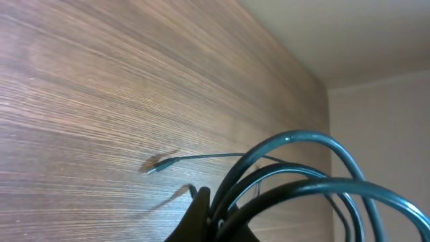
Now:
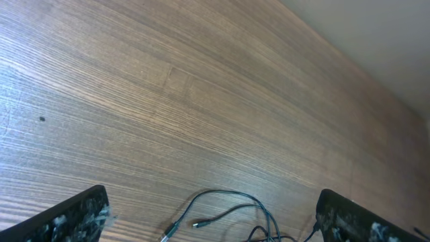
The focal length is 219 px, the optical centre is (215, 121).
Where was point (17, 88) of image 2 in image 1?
out of view
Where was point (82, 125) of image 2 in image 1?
out of view
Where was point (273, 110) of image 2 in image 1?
[170, 79]
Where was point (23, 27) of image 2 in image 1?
out of view
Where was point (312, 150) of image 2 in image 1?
[219, 123]
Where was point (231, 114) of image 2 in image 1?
[108, 84]
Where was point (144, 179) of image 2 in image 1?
out of view
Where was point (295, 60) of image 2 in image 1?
[200, 21]
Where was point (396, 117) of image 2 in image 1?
[304, 87]
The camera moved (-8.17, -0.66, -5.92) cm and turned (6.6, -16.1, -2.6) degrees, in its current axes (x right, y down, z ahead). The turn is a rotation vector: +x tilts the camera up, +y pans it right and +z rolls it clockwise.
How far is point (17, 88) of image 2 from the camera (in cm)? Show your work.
Match in image 1: out of view, so can't triangulate
Depth by eye ≈ 24.0 cm
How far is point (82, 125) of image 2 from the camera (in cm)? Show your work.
Match in image 1: out of view, so can't triangulate
Depth by eye ≈ 26.4 cm
